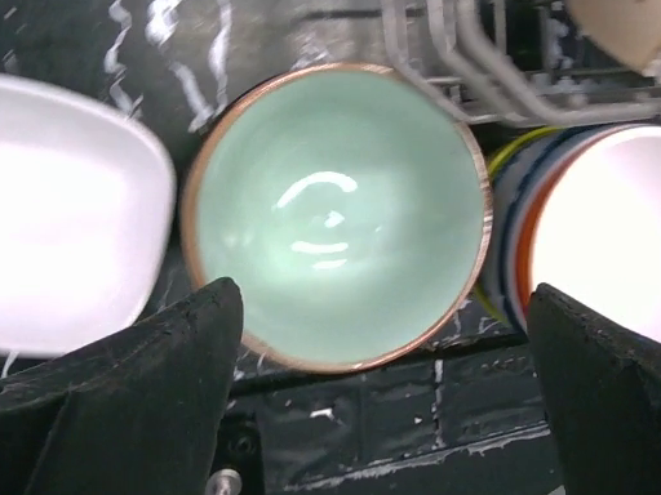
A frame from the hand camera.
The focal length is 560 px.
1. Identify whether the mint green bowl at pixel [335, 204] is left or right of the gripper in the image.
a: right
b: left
b
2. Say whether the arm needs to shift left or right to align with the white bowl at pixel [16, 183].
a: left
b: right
a
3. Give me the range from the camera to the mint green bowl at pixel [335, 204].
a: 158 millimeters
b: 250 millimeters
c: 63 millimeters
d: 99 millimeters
b
